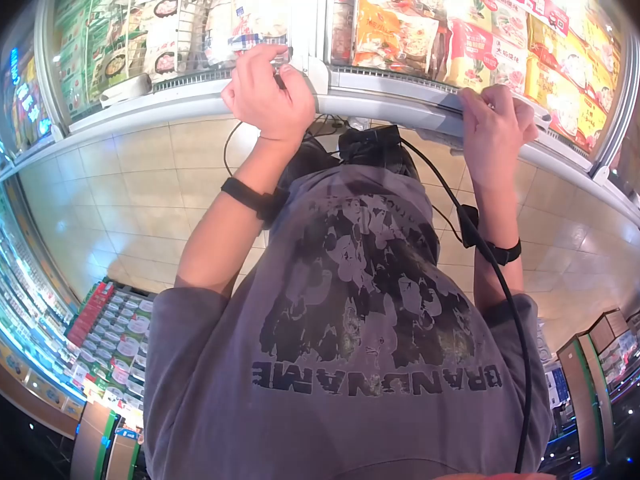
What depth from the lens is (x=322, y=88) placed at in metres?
0.267

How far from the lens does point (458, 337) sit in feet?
0.664

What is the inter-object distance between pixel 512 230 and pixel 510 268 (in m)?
0.052

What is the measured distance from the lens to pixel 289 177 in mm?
531

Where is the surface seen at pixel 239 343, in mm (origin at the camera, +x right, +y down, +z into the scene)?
(-74, 93, 201)

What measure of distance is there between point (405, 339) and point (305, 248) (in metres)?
0.151

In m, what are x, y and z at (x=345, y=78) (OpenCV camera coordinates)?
(0.032, -0.209, 0.268)

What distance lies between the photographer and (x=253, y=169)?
297 millimetres

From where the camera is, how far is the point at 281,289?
9.59 inches

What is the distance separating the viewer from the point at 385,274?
0.280 meters

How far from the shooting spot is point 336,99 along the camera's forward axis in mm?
276

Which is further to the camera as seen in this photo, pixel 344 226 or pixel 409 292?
pixel 344 226

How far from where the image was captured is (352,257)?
0.279 metres

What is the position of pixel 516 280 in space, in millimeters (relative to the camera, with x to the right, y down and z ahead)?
(279, 56, 263)

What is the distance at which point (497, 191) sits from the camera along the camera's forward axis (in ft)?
0.784

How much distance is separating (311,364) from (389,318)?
0.298 ft

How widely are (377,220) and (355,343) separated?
0.212 m

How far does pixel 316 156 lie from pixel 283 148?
29.6 centimetres

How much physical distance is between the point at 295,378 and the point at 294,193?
1.234ft
